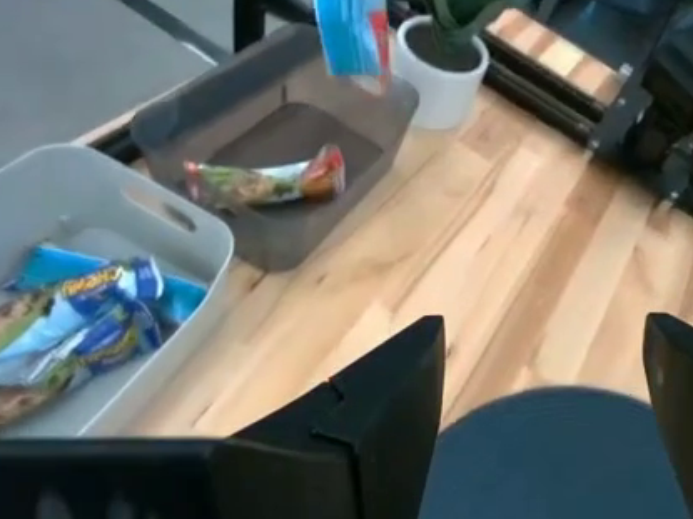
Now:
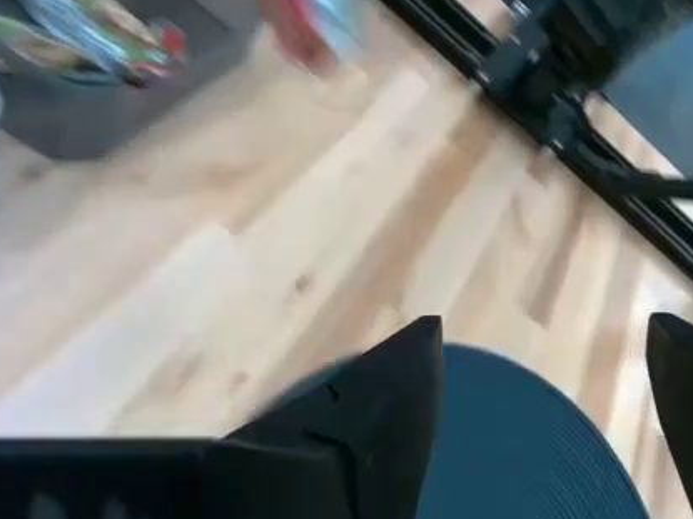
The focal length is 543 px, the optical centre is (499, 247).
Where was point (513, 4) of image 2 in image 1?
[618, 66]
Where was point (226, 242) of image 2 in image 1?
[384, 322]
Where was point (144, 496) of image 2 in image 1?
on the gripper
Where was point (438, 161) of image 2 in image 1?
[559, 227]
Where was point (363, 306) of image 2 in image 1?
[501, 367]
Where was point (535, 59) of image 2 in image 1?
[639, 118]
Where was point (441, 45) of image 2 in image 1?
[553, 122]
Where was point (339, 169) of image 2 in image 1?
[473, 248]
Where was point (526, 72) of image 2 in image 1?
[634, 132]
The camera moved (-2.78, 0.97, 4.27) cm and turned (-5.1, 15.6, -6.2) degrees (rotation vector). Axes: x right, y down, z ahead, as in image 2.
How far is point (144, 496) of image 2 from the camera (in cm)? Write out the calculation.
Same point in image 1: it moves with the camera, so can't triangulate
Estimated depth ≈ 3.5 cm
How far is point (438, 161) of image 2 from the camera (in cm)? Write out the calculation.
Same point in image 1: (559, 227)
Lens distortion: small
Without the rotation = (559, 227) rotated by (5.1, -15.6, 6.2) degrees = (415, 176)
Disparity in x = 415 − 438 = -23 px
Pixels from centre = 415 − 499 = -84 px
Depth = (focal length × move right − pixels from centre × move ahead) / disparity = (543 × (-2.78) − (-84) × 4.27) / (-23) = (-1509.54 − (-358.68)) / (-23) = -1150.86 / (-23) = 50.0 cm
